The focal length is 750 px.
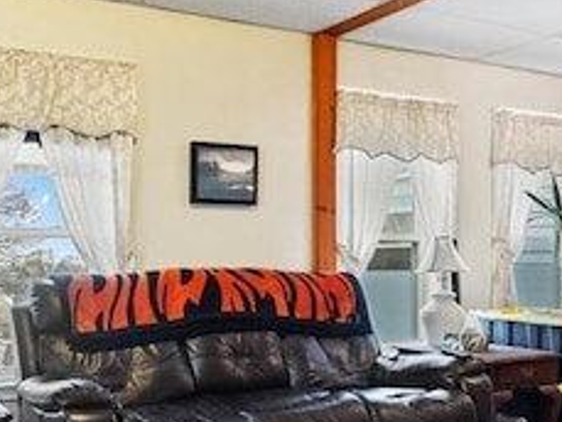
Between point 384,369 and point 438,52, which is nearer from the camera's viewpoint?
point 384,369

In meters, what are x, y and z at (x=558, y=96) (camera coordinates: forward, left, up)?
(6.20, -2.05, 0.84)

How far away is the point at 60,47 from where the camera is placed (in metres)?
3.92

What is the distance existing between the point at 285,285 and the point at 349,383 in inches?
24.2

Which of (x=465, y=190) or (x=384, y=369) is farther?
(x=465, y=190)

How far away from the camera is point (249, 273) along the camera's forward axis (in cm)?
403

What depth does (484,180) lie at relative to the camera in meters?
5.70

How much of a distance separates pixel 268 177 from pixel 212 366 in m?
1.45

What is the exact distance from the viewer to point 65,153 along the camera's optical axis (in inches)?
153

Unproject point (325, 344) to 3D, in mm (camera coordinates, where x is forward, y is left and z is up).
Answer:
(4039, -218, -724)

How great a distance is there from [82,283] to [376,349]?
167 centimetres

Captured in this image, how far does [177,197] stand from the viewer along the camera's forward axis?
429 centimetres

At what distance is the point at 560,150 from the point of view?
606cm

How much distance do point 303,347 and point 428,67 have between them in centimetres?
244

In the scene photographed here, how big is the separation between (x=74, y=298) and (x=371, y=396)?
1.46 m

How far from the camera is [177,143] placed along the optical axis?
14.1ft

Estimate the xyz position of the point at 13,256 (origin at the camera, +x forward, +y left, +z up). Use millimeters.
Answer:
(3818, 1435, -242)

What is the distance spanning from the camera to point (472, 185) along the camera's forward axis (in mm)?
5627

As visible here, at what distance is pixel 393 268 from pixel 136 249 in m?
2.05

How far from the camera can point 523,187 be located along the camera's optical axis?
19.3 ft
